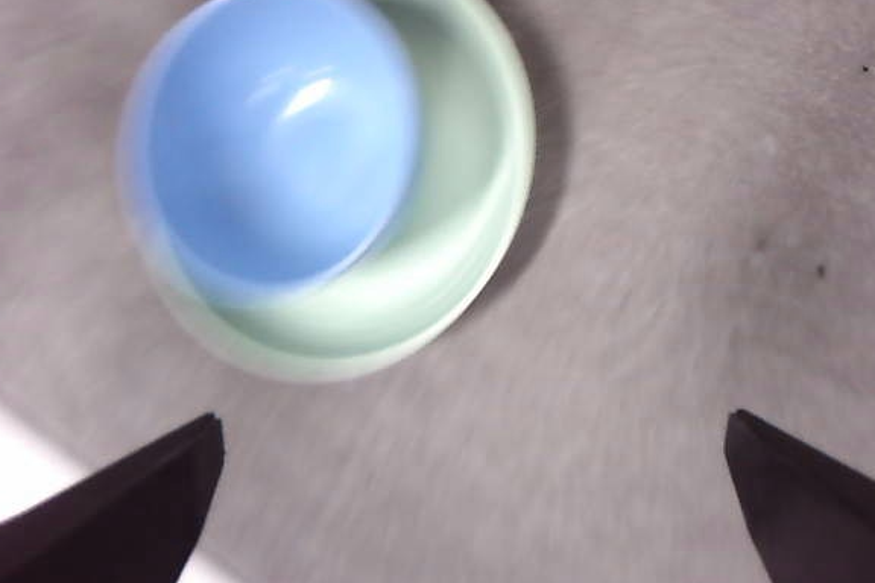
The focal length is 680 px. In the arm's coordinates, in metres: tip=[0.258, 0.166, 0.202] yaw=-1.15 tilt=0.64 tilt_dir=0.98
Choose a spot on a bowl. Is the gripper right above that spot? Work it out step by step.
Bowl: at (271, 134)
Where the gripper would land: (626, 404)
Error right in the picture ≈ -0.165 m
Error up in the picture ≈ 0.126 m
Picture right, in the arm's axes = (cos(yaw), sin(yaw)) = (cos(-1.15), sin(-1.15)) = (0.408, -0.913)
Picture up, in the arm's axes = (-sin(yaw), cos(yaw)) = (0.913, 0.408)
Move = error right · picture right + error up · picture up = -0.165 · (0.408, -0.913) + 0.126 · (0.913, 0.408) = (0.048, 0.202) m
Goal = tip + move = (0.258, 0.166) + (0.048, 0.202) = (0.306, 0.368) m
Length of the move = √(0.048² + 0.202²) = 0.208 m
Lined up (within 0.02 m)? 0.208 ≥ 0.02, so no
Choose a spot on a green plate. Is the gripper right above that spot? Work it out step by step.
Green plate: at (345, 328)
Where the gripper would land: (626, 404)
Error right in the picture ≈ -0.127 m
Error up in the picture ≈ 0.032 m
Picture right, in the arm's axes = (cos(yaw), sin(yaw)) = (cos(-1.15), sin(-1.15)) = (0.408, -0.913)
Picture up, in the arm's axes = (-sin(yaw), cos(yaw)) = (0.913, 0.408)
Move = error right · picture right + error up · picture up = -0.127 · (0.408, -0.913) + 0.032 · (0.913, 0.408) = (-0.023, 0.129) m
Goal = tip + move = (0.258, 0.166) + (-0.023, 0.129) = (0.235, 0.295) m
Length of the move = √((-0.023)² + 0.129²) = 0.131 m
Lined up (within 0.02 m)? 0.131 ≥ 0.02, so no
